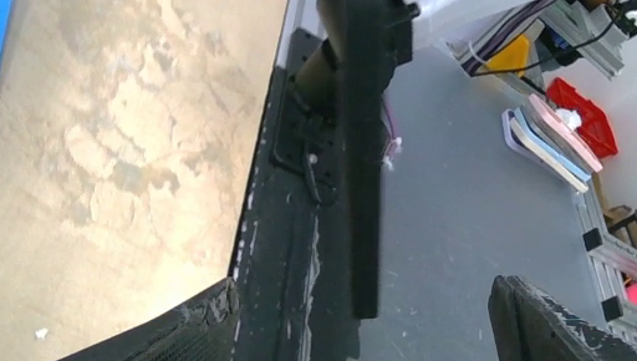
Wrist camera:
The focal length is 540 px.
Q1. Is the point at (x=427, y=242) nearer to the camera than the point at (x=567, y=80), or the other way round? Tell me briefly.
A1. Pretty sure it's the point at (x=427, y=242).

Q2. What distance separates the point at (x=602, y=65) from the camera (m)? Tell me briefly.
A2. About 1.268 m.

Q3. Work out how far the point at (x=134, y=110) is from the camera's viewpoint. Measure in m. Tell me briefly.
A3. 0.441 m or so.

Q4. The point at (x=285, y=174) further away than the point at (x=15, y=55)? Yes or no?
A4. Yes

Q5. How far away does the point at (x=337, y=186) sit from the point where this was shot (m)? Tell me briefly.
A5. The camera is 0.505 m from the point at (x=337, y=186).

